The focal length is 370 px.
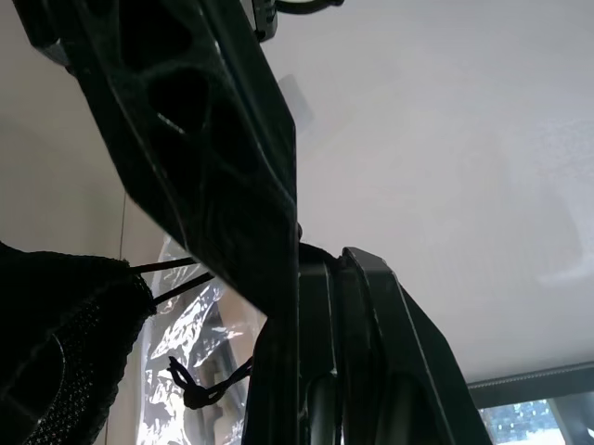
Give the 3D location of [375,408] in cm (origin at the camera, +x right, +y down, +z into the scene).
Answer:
(1.4, 3.1, 6.0)

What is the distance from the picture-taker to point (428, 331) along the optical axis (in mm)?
66

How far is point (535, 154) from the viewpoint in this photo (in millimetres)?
577

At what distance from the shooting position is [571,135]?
56.7 centimetres

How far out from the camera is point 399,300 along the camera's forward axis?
0.069 m

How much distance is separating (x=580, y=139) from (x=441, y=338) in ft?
2.206

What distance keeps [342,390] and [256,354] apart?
16 millimetres

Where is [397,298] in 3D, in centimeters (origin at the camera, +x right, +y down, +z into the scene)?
(2.0, 1.4, 6.9)

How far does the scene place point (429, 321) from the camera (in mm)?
68

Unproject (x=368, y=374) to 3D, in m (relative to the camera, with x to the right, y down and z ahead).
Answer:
(0.013, 0.026, 0.061)

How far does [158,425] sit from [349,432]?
0.927 ft

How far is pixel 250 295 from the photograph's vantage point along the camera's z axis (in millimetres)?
73

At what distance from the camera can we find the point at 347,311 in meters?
0.068

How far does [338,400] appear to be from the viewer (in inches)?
2.37

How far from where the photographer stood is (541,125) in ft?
1.884
